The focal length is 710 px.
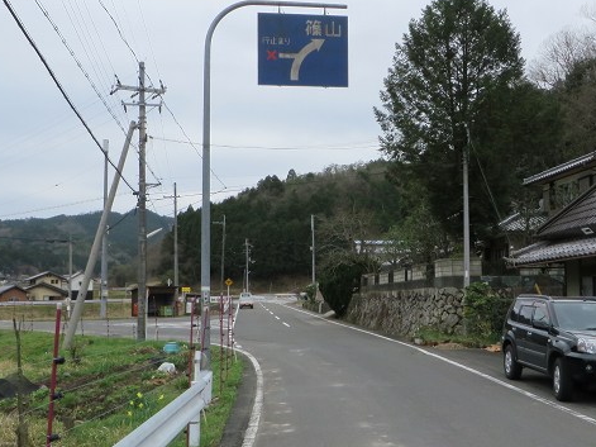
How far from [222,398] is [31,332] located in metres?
30.3

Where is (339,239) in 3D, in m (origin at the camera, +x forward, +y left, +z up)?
(55.00, -3.25, -1.28)

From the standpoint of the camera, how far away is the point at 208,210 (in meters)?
13.1

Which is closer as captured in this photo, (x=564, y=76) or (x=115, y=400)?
(x=115, y=400)

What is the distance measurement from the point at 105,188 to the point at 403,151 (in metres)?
20.1

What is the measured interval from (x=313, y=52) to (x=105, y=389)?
30.8ft

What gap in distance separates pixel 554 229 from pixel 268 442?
1341 cm

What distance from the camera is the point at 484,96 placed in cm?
2833

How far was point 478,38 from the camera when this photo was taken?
2848 cm

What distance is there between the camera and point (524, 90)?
2879 centimetres

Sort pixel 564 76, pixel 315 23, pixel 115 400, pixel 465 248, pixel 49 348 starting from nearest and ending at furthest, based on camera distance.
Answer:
1. pixel 315 23
2. pixel 115 400
3. pixel 465 248
4. pixel 49 348
5. pixel 564 76

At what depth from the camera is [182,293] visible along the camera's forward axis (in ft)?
230

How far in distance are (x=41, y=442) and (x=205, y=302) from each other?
3.55 metres

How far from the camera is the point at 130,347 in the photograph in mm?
26889

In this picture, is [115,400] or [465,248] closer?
[115,400]

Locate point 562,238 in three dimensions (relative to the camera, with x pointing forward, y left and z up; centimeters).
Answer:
(1945, -733, -42)

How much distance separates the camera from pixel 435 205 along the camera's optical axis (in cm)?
3006

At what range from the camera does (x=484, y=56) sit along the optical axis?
28486 millimetres

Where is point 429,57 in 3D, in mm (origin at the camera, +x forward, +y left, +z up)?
(28897, -5335, 6700)

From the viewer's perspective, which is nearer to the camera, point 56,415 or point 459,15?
point 56,415

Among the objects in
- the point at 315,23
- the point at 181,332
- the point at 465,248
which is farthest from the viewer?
the point at 181,332

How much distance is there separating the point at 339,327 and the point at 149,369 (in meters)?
21.4

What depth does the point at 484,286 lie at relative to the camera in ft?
82.8
